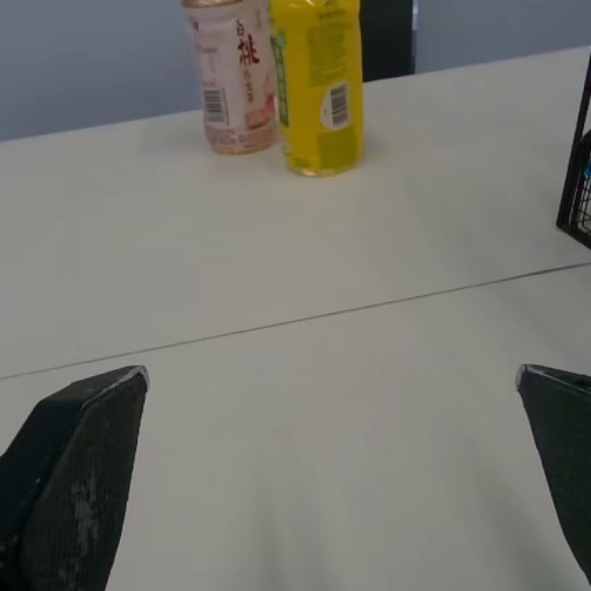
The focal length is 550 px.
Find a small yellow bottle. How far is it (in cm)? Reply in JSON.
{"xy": [316, 33], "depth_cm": 33.8}
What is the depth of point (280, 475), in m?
0.197
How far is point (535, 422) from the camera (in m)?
0.098
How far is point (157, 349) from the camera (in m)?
0.263
